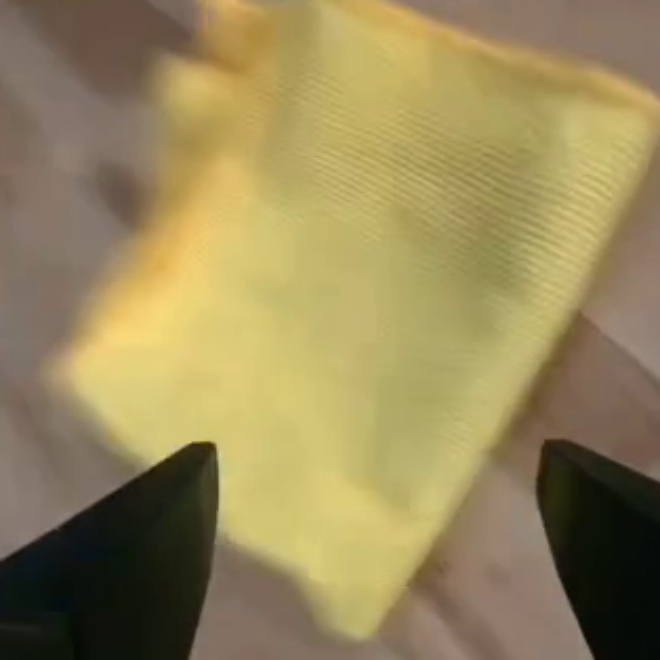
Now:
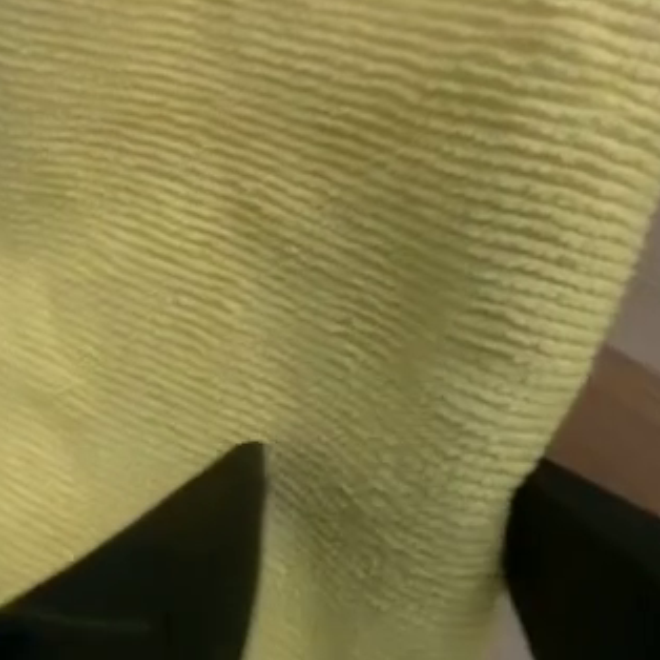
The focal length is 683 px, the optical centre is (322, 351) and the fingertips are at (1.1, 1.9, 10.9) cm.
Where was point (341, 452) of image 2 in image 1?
[425, 338]
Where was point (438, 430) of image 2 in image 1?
[479, 327]
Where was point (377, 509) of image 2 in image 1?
[439, 371]
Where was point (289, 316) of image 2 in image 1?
[412, 260]
